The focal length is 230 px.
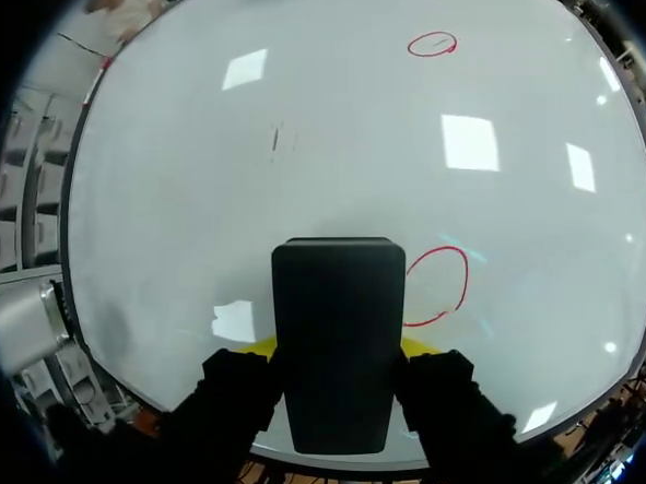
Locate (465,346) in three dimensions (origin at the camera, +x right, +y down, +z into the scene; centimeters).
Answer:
(7.8, 5.7, 10.0)

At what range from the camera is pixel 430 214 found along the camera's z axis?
103 millimetres

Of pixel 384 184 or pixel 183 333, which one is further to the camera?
pixel 183 333

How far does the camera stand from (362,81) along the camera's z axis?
106mm

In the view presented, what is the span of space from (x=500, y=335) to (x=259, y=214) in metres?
0.15

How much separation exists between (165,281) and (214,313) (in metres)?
0.05

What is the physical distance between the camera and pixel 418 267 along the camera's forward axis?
0.343 ft

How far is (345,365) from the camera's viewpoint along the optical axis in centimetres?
8.0

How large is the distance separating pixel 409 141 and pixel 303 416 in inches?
5.56

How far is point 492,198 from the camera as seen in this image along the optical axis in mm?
94

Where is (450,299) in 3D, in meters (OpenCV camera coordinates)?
(0.065, 0.029, 0.101)

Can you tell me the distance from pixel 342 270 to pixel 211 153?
0.11m

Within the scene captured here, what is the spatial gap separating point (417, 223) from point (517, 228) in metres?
0.06

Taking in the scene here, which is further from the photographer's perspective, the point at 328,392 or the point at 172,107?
the point at 172,107

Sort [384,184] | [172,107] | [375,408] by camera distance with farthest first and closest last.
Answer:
[172,107], [384,184], [375,408]

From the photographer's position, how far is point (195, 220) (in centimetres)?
13.1

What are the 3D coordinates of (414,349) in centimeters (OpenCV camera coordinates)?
(3.9, 4.5, 8.5)

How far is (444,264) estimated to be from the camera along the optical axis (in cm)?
10.2

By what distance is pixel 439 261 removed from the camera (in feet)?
0.34

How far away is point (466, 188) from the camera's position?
9.8cm

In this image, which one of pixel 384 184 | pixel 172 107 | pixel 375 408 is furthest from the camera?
pixel 172 107

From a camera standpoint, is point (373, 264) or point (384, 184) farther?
point (384, 184)

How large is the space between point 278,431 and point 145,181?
0.727 feet
